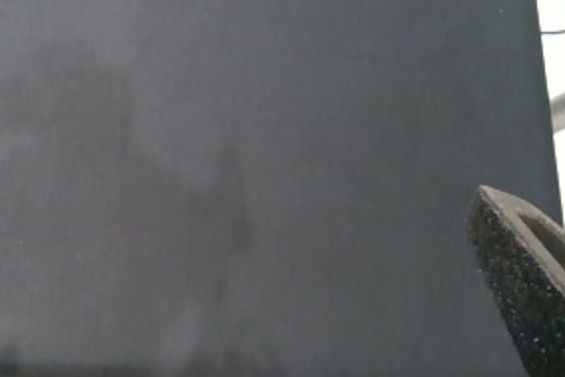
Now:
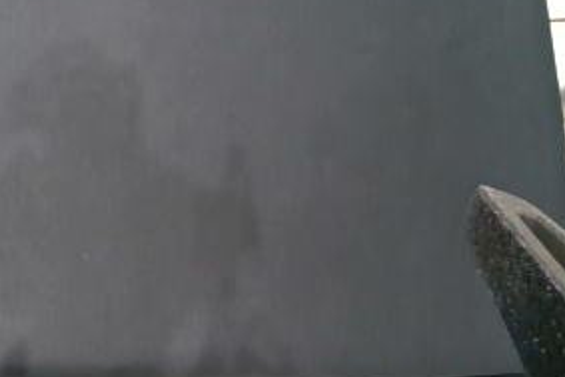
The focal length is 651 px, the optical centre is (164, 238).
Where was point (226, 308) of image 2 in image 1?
[217, 309]
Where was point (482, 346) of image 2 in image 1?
[470, 352]
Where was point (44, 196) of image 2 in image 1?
[38, 194]
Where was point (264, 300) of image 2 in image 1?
[255, 302]
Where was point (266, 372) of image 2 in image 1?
[255, 374]
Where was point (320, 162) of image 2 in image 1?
[313, 167]
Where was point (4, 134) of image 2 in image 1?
out of view
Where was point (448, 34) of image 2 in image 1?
[441, 43]
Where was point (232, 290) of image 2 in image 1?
[223, 292]
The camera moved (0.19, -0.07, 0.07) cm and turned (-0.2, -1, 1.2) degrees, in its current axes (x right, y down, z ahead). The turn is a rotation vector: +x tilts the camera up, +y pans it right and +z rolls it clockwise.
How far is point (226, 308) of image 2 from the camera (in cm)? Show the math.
Match in image 1: (217, 309)
Lens distortion: small
Without the rotation = (217, 309) rotated by (0.2, 1, -1.2) degrees = (230, 306)
Disparity in x = 230 - 226 = 4 px, too small to triangulate
Depth by eye: about 30.8 cm
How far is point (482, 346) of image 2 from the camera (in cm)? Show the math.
Match in image 1: (470, 352)
Lens distortion: small
Without the rotation = (470, 352) rotated by (0.2, 1, -1.2) degrees = (486, 344)
Disparity in x = 486 - 482 = 4 px, too small to triangulate
Depth by eye: about 32.9 cm
